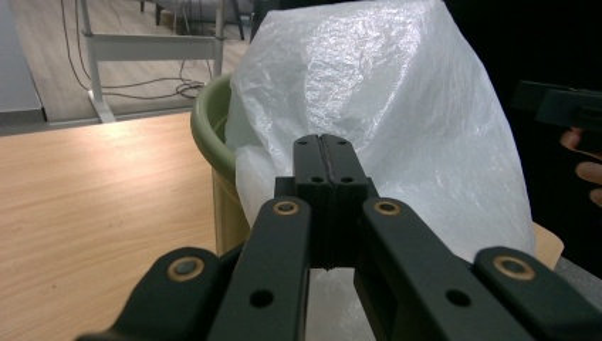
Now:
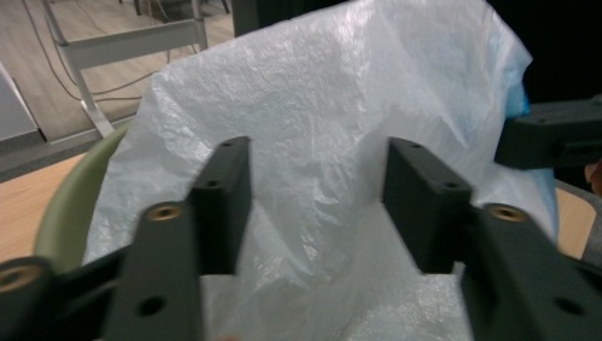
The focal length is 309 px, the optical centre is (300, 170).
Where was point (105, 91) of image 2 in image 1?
[114, 86]
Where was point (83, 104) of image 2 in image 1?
[90, 94]
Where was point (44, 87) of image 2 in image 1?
[54, 71]
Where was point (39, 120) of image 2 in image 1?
[43, 100]
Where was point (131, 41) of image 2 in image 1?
[152, 45]
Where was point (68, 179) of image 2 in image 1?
[200, 92]
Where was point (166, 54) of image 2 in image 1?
[181, 64]
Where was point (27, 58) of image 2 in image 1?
[41, 43]
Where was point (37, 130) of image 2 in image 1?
[40, 108]
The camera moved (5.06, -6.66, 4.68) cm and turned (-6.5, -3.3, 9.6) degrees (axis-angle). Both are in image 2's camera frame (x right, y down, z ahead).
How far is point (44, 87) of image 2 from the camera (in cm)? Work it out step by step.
Same point in image 1: (54, 71)
Lens distortion: small
Without the rotation = (54, 71) rotated by (6.5, 3.3, -9.6) degrees = (58, 78)
Disparity in x = 58 - 44 = 14 px
Pixels from centre = 58 - 300 = -242 px
Depth = (focal length * move right - pixels from centre * move ahead) / disparity = (309 * 5.06 - (-242) * 4.68) / 14 = (1563.54 - (-1132.56)) / 14 = 2696.1 / 14 = 192.6 cm
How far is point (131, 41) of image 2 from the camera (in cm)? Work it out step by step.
Same point in image 1: (152, 45)
Lens distortion: small
Without the rotation = (152, 45) rotated by (6.5, 3.3, -9.6) degrees = (145, 33)
Disparity in x = 145 - 131 = 14 px
Pixels from centre = 145 - 300 = -155 px
Depth = (focal length * move right - pixels from centre * move ahead) / disparity = (309 * 5.06 - (-155) * 4.68) / 14 = (1563.54 - (-725.4)) / 14 = 2288.94 / 14 = 163.5 cm
